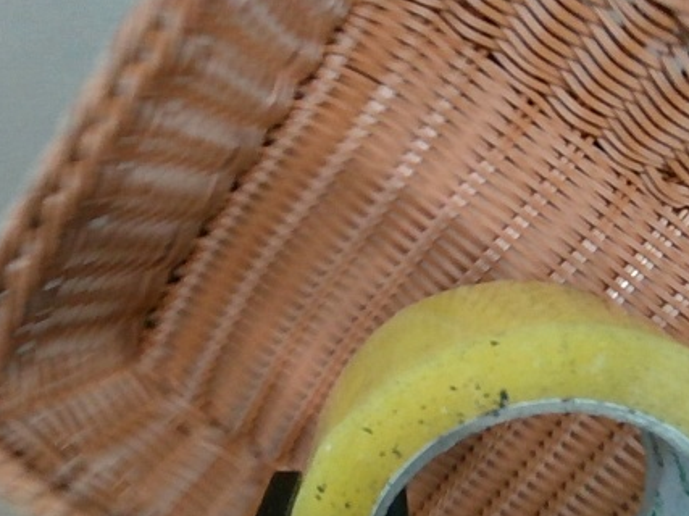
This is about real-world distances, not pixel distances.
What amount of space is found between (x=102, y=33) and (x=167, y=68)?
0.073m

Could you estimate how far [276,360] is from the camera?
241 millimetres

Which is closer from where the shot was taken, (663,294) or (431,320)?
(431,320)

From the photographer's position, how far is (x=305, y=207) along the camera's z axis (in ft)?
0.766

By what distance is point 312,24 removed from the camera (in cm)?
21.8

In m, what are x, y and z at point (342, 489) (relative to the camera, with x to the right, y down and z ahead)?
(0.000, 0.045, 0.119)

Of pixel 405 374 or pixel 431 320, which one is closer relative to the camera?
pixel 405 374

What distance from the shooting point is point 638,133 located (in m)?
0.205

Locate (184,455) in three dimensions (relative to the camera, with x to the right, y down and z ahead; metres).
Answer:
(-0.060, 0.074, 0.232)

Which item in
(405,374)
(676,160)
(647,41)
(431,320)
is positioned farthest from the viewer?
(676,160)

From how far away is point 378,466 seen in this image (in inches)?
4.65

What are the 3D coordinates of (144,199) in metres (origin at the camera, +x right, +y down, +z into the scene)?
(-0.065, -0.019, 0.209)

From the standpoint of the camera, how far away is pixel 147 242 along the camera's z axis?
0.222 metres

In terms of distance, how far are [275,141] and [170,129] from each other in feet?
0.145

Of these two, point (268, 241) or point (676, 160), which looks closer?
point (676, 160)

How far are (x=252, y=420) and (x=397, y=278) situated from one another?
81 millimetres

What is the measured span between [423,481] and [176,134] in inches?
6.15

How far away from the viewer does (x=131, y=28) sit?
6.90 inches

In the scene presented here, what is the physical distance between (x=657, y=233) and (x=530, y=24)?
0.087 m

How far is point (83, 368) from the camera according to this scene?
8.93 inches

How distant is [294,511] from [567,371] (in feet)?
0.196

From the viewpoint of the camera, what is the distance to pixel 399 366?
0.120 m

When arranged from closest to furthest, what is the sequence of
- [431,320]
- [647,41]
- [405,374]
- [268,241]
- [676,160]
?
1. [405,374]
2. [431,320]
3. [647,41]
4. [676,160]
5. [268,241]
